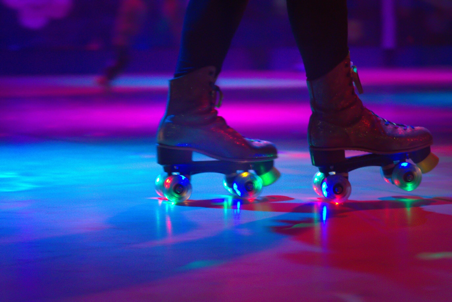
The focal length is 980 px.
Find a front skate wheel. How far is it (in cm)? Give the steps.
Position in the image: (247, 185)
Edge pixels: (232, 183), (261, 186)
Span in pixels = √((261 - 232)² + (186 - 183)²) = 29 px
Physical span ≈ 6.2 cm
Depth = focal length · physical span / span in pixels = 980 · 6.2 / 29 = 209.5 cm
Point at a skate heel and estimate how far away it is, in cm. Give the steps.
Position in the image: (172, 156)
Edge pixels: (156, 154), (191, 157)
Span in pixels = √((191 - 156)² + (157 - 154)²) = 35 px
Physical span ≈ 7.3 cm
Depth = focal length · physical span / span in pixels = 980 · 7.3 / 35 = 204.4 cm
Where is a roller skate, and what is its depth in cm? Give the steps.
Position in the image: (360, 135)
Edge pixels: (307, 83), (418, 184)
Span in pixels = √((418 - 307)² + (184 - 83)²) = 150 px
Physical span ≈ 31.3 cm
Depth = focal length · physical span / span in pixels = 980 · 31.3 / 150 = 204.5 cm
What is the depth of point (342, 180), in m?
1.991
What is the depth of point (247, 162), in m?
2.068
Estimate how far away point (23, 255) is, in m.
1.646
